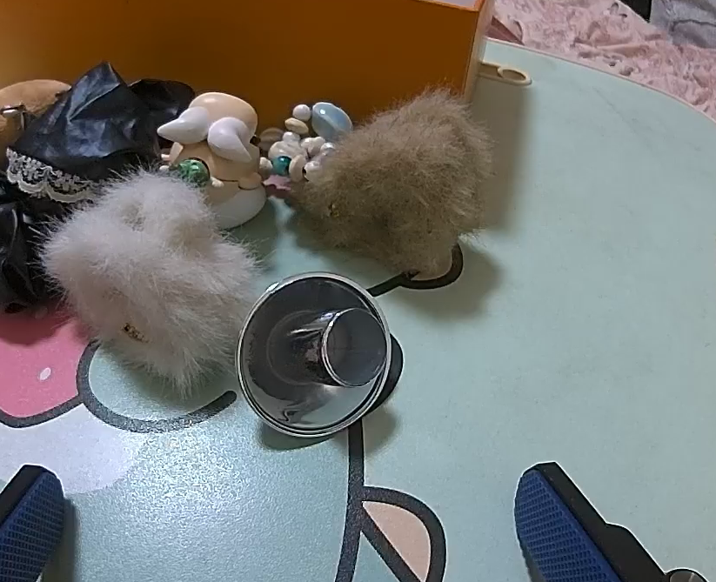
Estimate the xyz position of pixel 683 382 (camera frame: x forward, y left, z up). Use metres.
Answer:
(0.143, -0.102, -0.027)

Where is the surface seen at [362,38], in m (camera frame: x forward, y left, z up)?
(0.155, -0.003, 0.079)

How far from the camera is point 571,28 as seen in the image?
809 millimetres

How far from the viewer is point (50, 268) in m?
0.120

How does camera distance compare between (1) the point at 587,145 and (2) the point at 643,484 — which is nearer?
(2) the point at 643,484

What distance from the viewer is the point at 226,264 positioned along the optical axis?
120 mm

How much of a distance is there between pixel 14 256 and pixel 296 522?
0.100 meters

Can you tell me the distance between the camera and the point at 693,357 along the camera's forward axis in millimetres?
150

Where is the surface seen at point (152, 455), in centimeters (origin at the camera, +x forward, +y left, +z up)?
(11.4, 4.7, -3.8)

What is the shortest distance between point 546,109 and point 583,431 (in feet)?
0.576

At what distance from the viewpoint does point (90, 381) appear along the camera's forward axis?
125mm

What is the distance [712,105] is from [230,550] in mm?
905

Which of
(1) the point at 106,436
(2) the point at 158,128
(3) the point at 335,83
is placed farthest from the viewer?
(3) the point at 335,83

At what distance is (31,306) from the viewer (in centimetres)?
13.8

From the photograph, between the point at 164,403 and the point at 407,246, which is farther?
the point at 407,246

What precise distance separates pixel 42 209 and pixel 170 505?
0.087 metres

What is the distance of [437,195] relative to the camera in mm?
134

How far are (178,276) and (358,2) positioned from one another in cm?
9.9

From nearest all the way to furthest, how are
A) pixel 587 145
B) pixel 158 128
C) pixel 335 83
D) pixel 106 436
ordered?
pixel 106 436 < pixel 158 128 < pixel 335 83 < pixel 587 145

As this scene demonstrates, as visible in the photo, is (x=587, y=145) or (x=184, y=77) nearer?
(x=184, y=77)

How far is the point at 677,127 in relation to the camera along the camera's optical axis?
0.851ft

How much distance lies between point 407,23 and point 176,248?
3.80 inches

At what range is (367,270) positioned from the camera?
6.33 inches
